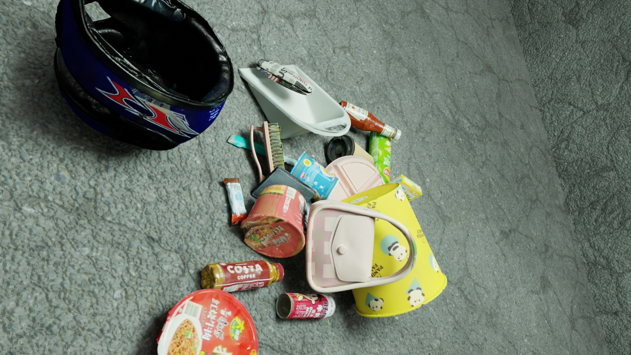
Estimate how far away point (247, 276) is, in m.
0.88
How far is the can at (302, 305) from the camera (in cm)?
99.3
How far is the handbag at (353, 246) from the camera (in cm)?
95.9
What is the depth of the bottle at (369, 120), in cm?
134.4
